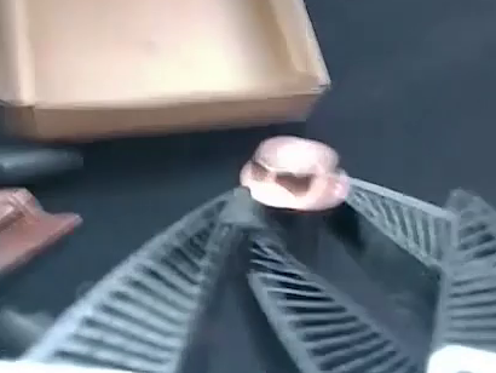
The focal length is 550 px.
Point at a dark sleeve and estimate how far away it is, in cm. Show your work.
Location: (22, 162)
Opposite edges: (21, 149), (21, 181)
Size in the image = 181 − 149 = 32 px
Physical size ≈ 1.5 cm
Depth = focal length × physical size ÷ size in the image = 550 × 1.5 ÷ 32 = 25.8 cm
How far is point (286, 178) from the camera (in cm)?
12.0
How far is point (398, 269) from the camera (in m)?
0.111
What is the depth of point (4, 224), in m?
0.237
